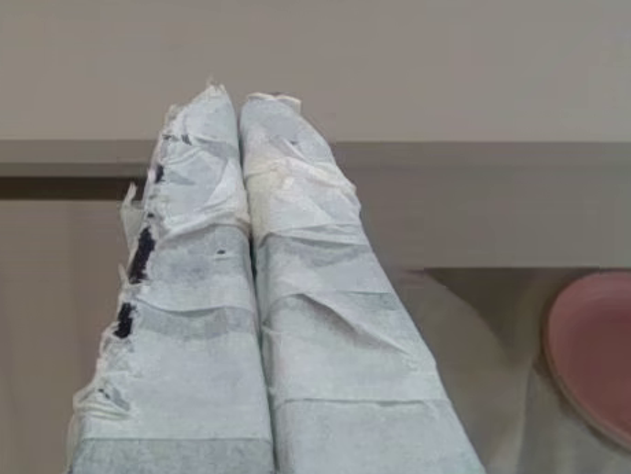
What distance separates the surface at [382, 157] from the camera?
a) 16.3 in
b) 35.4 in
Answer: a
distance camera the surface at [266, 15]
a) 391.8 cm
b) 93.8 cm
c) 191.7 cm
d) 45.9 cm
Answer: d
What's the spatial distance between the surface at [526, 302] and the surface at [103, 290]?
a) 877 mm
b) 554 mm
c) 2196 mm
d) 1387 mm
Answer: b
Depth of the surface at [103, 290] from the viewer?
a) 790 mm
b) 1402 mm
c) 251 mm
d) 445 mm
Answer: d
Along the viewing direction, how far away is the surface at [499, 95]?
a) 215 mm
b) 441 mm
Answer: b
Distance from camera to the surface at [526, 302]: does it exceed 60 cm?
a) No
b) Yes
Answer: b
